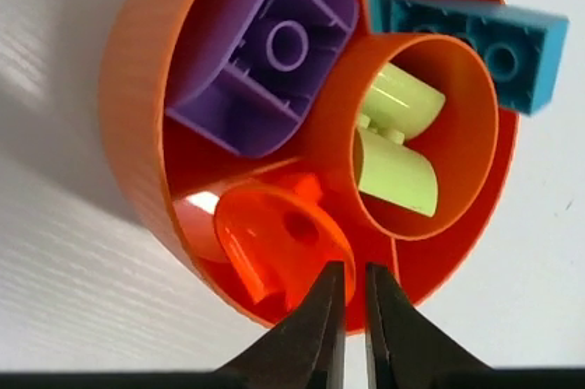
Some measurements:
[request] Relative to my fingertips, how far to the side is the dish located at (146, 86)?
[reply] left by 5.5 cm
[request] Along the direction of approach, how far does the dish located at (146, 86) lie ahead of the tips?
[reply] 3.6 cm
